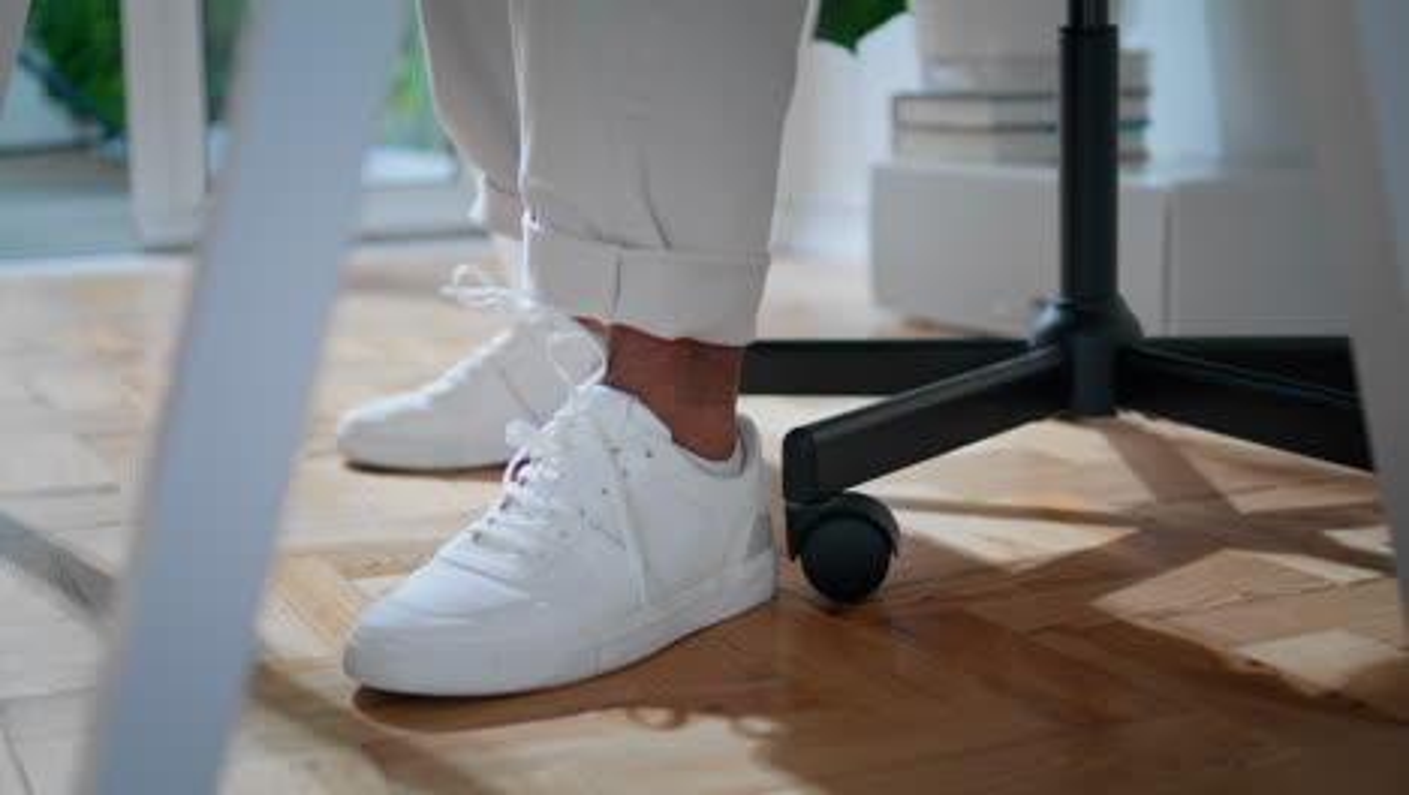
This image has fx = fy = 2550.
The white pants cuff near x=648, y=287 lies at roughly 1.52 m from the camera.
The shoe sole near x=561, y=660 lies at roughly 1.51 m from the camera.
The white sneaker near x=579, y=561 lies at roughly 1.53 m from the camera.
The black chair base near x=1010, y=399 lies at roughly 1.87 m from the camera.
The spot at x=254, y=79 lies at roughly 1.04 m from the camera.
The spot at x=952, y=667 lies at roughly 1.54 m from the camera.
